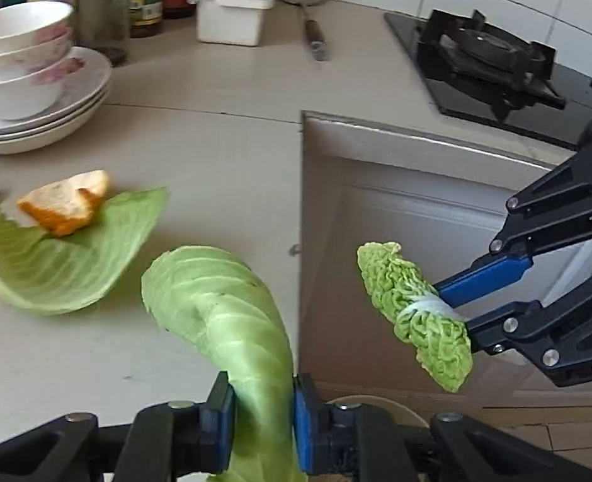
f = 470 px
Q1. Quick one: depth of the spot at pixel column 553, row 223?
Options: 77.8 centimetres | 20.0 centimetres | 10.2 centimetres | 39.5 centimetres
A1. 20.0 centimetres

Q2. Quick one: depth of the spot at pixel column 569, row 90?
Options: 16.9 centimetres | 46.9 centimetres | 28.2 centimetres | 77.9 centimetres
A2. 77.9 centimetres

Q3. Quick one: depth of the spot at pixel column 260, row 178?
Options: 27.3 centimetres | 40.1 centimetres
A3. 40.1 centimetres

Q4. Quick one: depth of the spot at pixel column 562, row 69?
Options: 47.4 centimetres | 167.1 centimetres | 89.0 centimetres
A4. 89.0 centimetres

